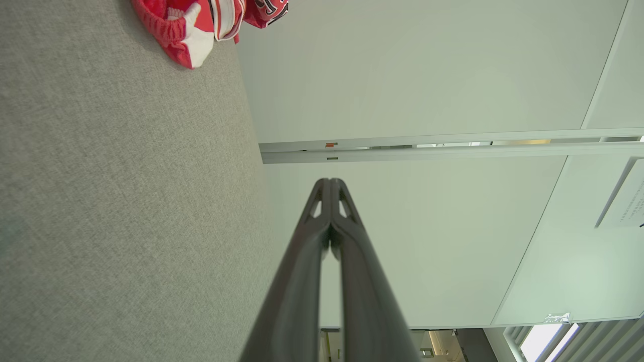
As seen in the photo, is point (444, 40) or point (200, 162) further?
point (444, 40)

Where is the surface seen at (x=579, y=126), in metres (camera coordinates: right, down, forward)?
(0.780, -0.130, 0.723)

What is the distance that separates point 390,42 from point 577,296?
5.194ft

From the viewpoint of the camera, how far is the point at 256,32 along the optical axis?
2.055ft

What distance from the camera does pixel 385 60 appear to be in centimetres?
64.7

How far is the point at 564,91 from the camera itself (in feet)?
2.19

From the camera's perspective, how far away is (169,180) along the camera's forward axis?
20.5cm

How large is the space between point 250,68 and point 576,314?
200.4cm

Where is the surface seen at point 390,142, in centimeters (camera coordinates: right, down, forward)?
(20.9, -8.7, 76.9)

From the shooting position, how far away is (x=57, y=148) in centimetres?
12.4

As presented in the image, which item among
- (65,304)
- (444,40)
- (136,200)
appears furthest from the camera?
(444,40)

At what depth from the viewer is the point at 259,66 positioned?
26.25 inches

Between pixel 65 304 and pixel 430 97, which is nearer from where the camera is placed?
pixel 65 304

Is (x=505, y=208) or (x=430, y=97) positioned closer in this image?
(x=430, y=97)

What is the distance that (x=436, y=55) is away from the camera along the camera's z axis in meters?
0.64

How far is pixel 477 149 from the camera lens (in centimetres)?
78.1

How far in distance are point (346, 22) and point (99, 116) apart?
60.0cm

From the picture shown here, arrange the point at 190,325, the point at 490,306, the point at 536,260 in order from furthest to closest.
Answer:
1. the point at 490,306
2. the point at 536,260
3. the point at 190,325

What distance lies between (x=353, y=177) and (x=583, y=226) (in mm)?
979

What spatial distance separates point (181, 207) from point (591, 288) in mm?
1828

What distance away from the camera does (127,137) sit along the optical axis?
0.543ft

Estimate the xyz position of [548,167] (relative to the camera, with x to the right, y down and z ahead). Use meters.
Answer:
(0.754, -0.007, 0.809)

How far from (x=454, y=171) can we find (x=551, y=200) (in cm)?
43.3
